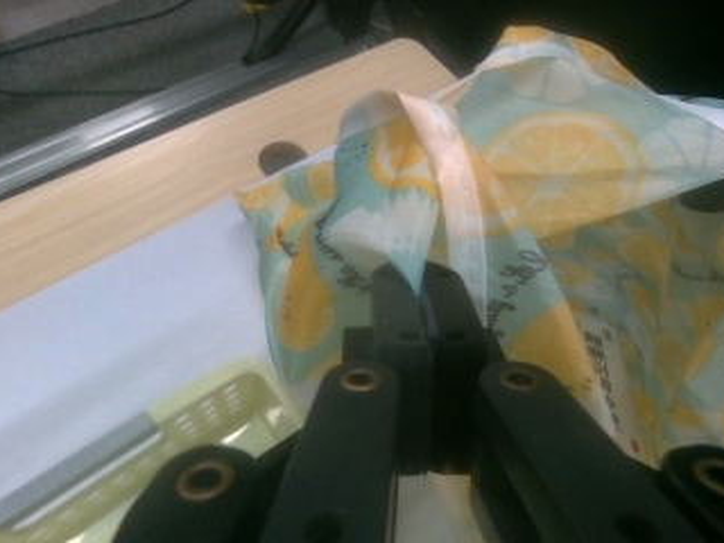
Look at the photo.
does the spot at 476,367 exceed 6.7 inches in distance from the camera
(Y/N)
N.
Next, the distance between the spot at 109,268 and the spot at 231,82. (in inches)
45.0 inches.
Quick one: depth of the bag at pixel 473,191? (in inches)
4.3 inches.
